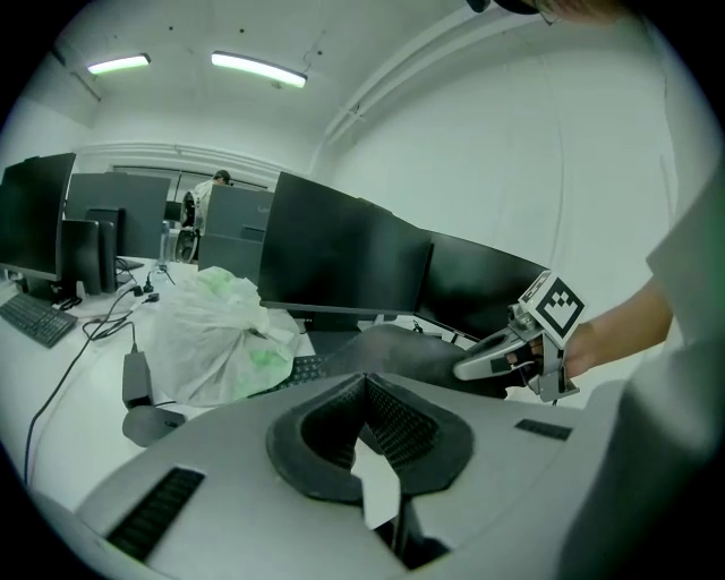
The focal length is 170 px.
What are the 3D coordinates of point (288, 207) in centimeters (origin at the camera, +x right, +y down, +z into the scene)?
(-17.4, -18.8, 35.4)

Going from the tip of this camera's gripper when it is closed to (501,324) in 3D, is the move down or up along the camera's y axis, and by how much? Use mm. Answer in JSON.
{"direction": "down", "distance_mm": 81}

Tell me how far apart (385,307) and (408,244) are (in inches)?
9.10

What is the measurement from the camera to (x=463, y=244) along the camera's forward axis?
0.62 meters

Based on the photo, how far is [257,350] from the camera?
0.840 feet

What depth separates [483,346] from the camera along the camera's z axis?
24.0 centimetres

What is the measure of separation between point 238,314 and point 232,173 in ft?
11.50

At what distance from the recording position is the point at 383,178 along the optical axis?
152.4 centimetres

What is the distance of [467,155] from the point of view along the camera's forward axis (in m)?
0.80

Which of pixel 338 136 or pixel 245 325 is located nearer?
pixel 245 325

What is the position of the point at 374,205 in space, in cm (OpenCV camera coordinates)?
(3.1, -24.2, 46.4)

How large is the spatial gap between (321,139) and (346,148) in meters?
0.48

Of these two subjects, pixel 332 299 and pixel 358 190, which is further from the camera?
pixel 358 190

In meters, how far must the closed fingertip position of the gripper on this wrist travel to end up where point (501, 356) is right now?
0.17

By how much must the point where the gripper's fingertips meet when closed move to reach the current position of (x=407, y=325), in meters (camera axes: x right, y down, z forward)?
(0.216, 0.134, 0.745)

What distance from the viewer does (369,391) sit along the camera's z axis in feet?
0.32

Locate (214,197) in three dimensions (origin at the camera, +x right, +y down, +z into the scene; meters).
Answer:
(-0.579, -0.357, 0.491)

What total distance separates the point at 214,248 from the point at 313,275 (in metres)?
0.30

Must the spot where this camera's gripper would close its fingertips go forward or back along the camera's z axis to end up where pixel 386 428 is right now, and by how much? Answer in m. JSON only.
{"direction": "back", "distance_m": 0.034}

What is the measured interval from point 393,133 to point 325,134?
4.765ft

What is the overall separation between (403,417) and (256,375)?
0.28 m

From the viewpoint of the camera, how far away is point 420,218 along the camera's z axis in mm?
1101

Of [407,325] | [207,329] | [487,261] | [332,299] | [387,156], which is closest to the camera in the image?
[207,329]

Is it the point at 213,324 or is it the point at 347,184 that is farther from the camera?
the point at 347,184

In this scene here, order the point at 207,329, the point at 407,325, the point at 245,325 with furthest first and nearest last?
the point at 407,325
the point at 245,325
the point at 207,329

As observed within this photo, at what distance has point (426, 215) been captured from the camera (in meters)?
1.06

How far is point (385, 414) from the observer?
0.08 meters
